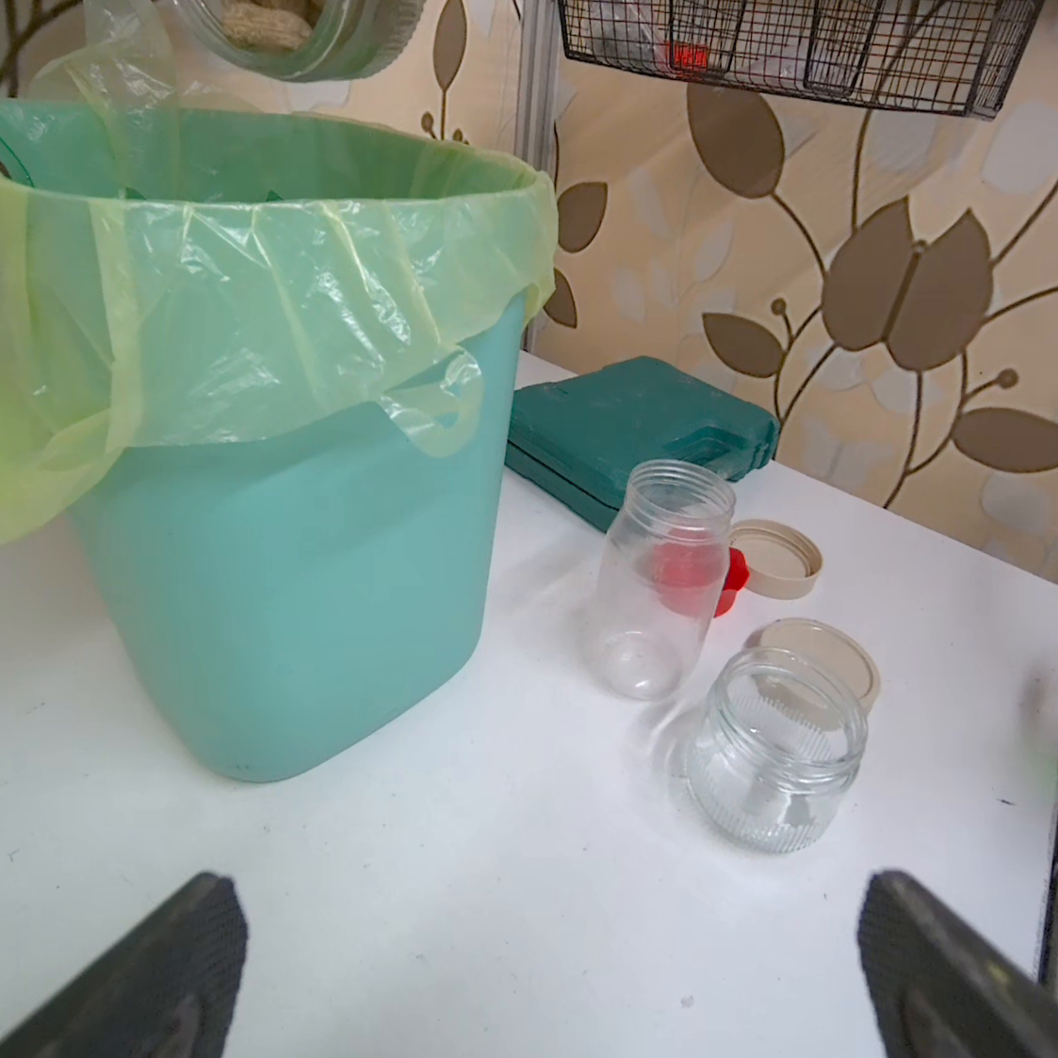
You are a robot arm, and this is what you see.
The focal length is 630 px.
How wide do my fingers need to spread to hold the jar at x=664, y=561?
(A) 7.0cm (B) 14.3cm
(A) 7.0cm
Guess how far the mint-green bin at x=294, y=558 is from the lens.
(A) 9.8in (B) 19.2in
(A) 9.8in
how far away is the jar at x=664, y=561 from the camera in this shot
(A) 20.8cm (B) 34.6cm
(B) 34.6cm
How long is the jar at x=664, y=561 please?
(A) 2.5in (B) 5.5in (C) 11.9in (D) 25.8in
(B) 5.5in
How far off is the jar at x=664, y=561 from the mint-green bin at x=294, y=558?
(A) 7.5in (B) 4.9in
(A) 7.5in
